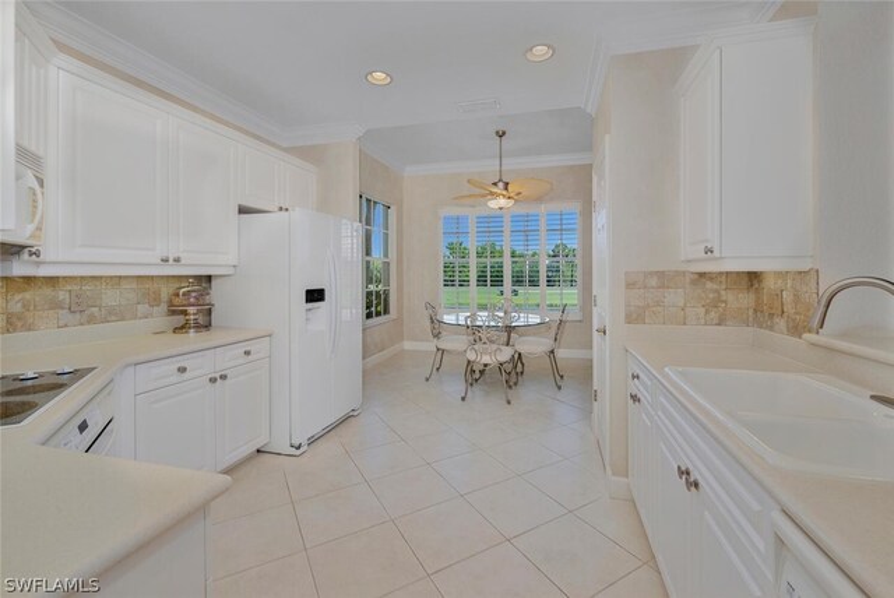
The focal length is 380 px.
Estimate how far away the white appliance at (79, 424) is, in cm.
139.3
